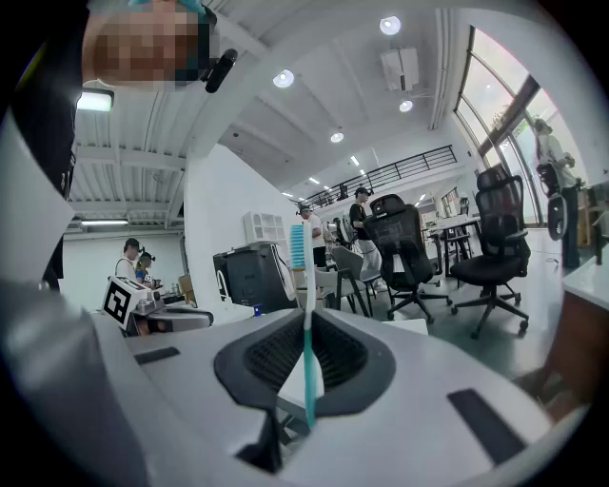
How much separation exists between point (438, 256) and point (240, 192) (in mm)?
3575

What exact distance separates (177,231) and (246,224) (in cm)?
253.6

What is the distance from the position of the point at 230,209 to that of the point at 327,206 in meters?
4.870

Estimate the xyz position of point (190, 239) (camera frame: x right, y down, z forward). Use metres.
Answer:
(-1.301, 0.007, 1.325)

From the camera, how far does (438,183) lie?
424.3 centimetres

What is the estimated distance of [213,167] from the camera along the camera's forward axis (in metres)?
2.486

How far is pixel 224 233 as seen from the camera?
2443 mm

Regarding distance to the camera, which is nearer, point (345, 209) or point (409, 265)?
point (409, 265)

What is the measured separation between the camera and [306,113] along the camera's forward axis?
14.771 feet

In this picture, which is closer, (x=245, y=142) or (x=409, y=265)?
(x=409, y=265)

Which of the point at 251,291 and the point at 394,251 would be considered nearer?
the point at 394,251

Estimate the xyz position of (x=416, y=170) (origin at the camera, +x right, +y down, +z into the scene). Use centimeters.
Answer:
(430.7, -271.9, 462.6)

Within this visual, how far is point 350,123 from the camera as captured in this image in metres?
5.016

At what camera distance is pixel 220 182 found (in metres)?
2.580

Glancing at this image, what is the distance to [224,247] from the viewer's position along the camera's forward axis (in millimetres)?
2374

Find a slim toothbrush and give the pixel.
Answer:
(309, 362)

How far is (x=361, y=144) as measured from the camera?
5.569 meters

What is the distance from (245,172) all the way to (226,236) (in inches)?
70.98
